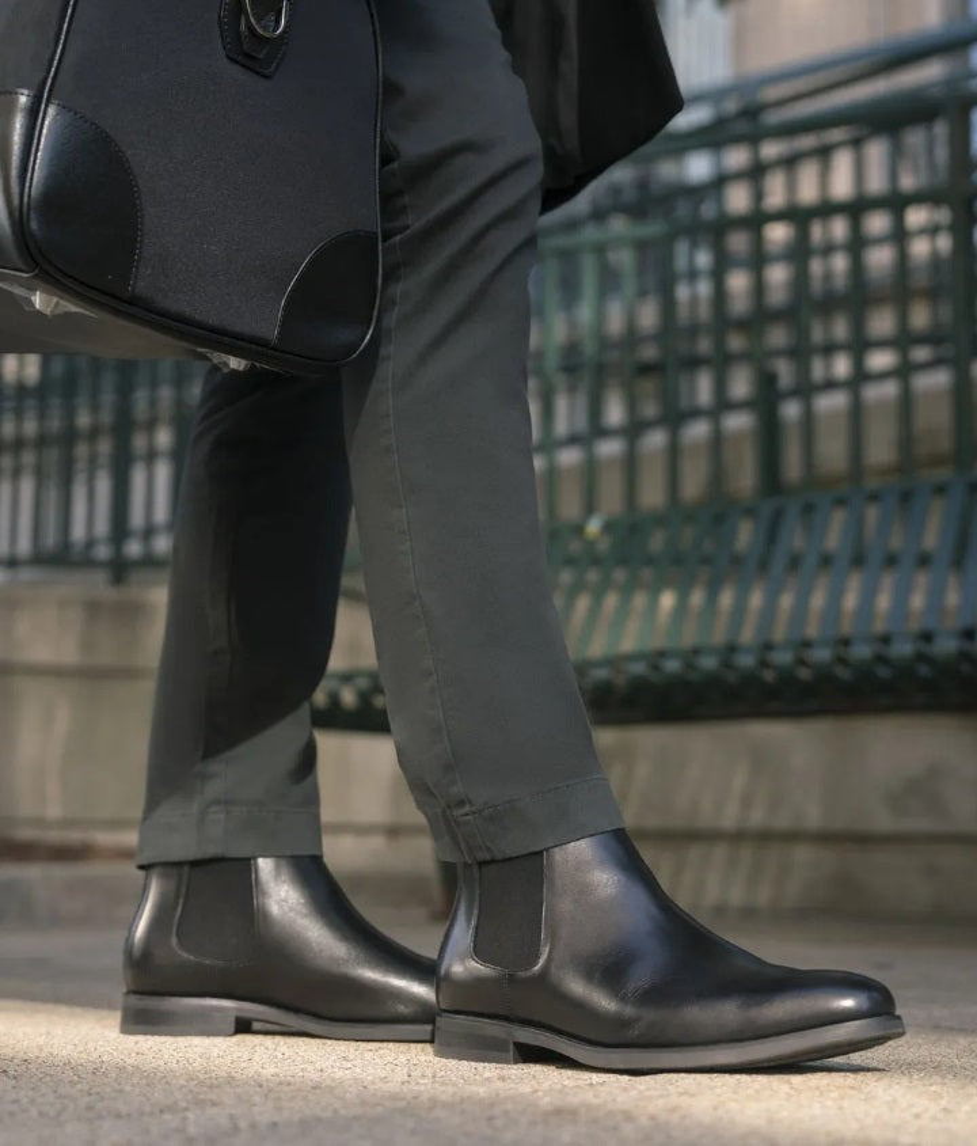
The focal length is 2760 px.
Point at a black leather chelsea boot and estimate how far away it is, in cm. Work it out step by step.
Location: (626, 974)
Opposite edges: (447, 937), (903, 1031)
Span in the image = sqrt((903 - 447)^2 + (1031 - 937)^2) = 466 px
True span: about 29.5 cm
Depth = focal length * true span / span in the image = 2760 * 29.5 / 466 = 174.7 cm
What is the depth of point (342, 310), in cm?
178.1
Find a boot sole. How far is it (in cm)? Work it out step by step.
Location: (699, 1057)
Opposite edges: (434, 1044), (898, 1036)
Span in the image = sqrt((898 - 434)^2 + (1044 - 1036)^2) = 464 px
True span: about 28.9 cm
Depth = focal length * true span / span in the image = 2760 * 28.9 / 464 = 171.9 cm
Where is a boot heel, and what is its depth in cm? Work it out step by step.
Location: (179, 1016)
Opposite edges: (122, 1013), (250, 1021)
Span in the image = sqrt((250 - 122)^2 + (1021 - 1013)^2) = 128 px
True span: about 9.2 cm
Depth = focal length * true span / span in the image = 2760 * 9.2 / 128 = 198.4 cm
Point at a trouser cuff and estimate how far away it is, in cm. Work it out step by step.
Location: (525, 823)
Opposite edges: (434, 842), (616, 803)
Span in the image = sqrt((616 - 434)^2 + (842 - 803)^2) = 186 px
True span: about 12.0 cm
Depth = focal length * true span / span in the image = 2760 * 12.0 / 186 = 178.1 cm
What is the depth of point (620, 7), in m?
2.076
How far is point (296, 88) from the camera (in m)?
1.778
